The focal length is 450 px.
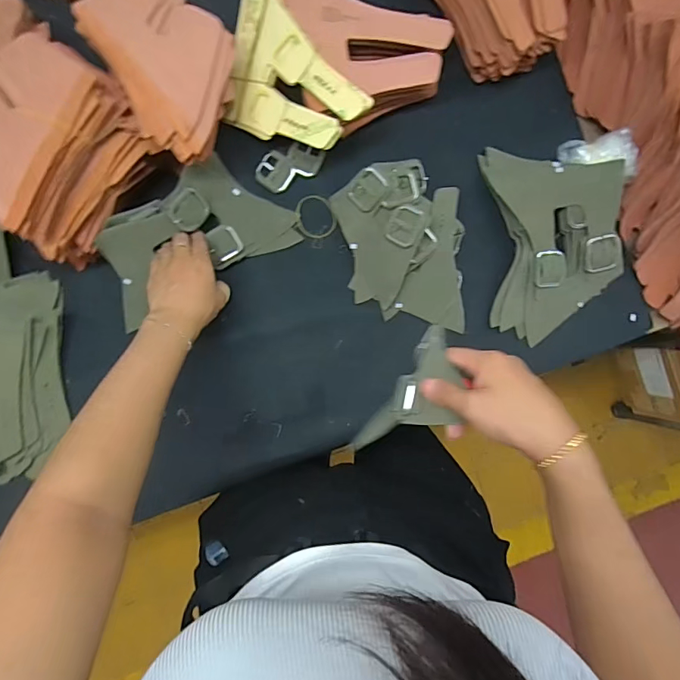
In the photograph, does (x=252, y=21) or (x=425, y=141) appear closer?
(x=252, y=21)

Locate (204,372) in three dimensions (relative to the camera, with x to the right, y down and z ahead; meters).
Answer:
(-0.175, 0.041, 0.582)

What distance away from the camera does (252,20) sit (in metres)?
0.527

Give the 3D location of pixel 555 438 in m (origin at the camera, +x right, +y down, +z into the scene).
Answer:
(0.153, 0.069, 0.320)

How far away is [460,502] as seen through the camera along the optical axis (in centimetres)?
51.8

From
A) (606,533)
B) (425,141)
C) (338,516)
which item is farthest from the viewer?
(425,141)

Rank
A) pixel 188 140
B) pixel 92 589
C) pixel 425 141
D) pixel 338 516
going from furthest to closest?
pixel 425 141
pixel 188 140
pixel 338 516
pixel 92 589

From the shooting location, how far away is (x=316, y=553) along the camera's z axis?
0.384m

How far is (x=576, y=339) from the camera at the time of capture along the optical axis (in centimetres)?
61.5

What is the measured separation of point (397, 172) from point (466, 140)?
0.425 ft

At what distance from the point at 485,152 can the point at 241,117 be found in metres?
0.318

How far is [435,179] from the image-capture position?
600 mm

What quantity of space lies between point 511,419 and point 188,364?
1.334 feet

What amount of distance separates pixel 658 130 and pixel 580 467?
48.8 cm

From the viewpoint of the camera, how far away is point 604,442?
1372mm

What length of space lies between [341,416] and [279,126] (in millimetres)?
365

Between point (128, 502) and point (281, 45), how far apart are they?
1.651 ft

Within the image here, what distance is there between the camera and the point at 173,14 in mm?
465

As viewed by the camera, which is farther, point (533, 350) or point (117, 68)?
point (533, 350)

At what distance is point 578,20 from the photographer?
1.940 feet

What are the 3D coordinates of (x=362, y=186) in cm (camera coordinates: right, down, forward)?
(2.7, -18.7, 55.1)

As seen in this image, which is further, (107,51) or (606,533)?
(107,51)

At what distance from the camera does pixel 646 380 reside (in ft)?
3.851
